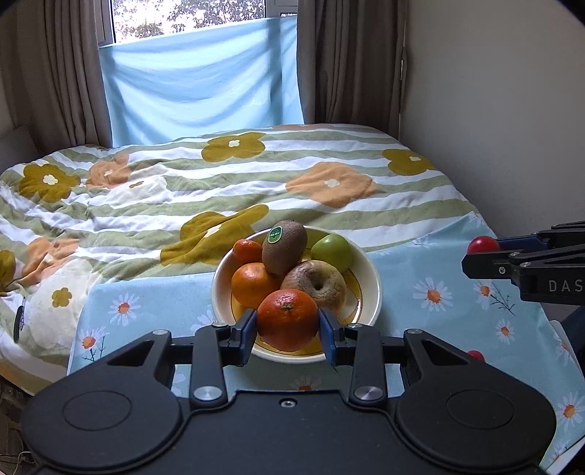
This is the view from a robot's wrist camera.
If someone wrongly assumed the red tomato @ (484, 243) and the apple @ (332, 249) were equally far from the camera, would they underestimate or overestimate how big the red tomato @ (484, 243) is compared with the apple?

Overestimate

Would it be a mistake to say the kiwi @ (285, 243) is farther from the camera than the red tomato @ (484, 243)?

No

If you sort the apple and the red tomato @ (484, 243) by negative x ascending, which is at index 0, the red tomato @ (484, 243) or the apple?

The red tomato

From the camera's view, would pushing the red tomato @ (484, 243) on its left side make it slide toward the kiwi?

No

